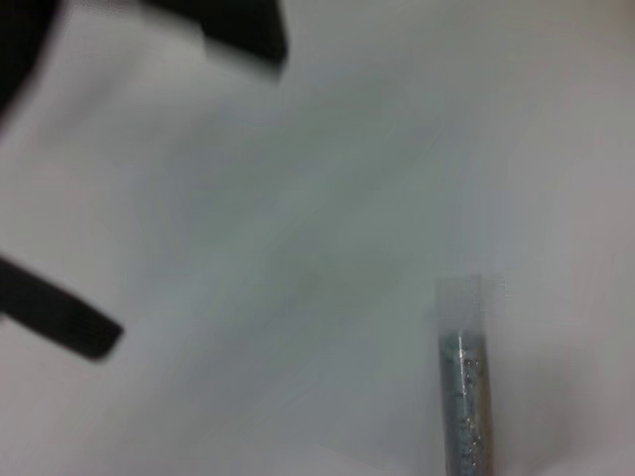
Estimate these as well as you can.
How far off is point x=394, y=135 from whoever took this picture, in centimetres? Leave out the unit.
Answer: 24.0
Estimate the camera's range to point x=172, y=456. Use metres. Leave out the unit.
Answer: 0.234
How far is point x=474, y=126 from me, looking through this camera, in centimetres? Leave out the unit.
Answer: 23.3
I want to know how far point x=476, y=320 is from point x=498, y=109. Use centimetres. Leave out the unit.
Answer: 8.2
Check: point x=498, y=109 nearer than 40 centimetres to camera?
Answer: Yes.
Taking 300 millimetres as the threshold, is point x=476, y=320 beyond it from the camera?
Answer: No.
